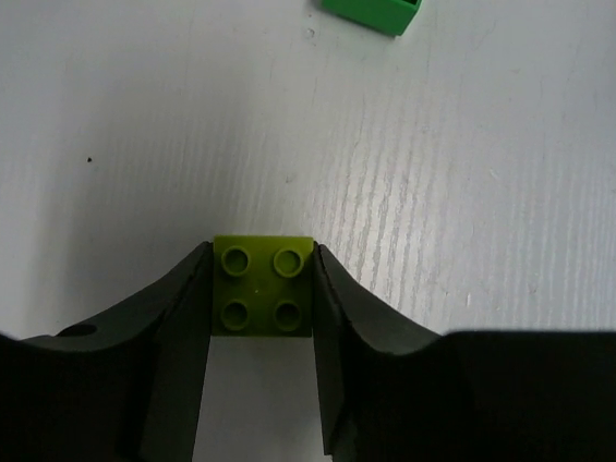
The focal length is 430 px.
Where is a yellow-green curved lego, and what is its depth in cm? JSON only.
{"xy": [262, 284], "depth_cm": 13.4}
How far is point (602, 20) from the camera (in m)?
0.160
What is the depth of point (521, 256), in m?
0.153
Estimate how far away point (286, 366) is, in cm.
14.9
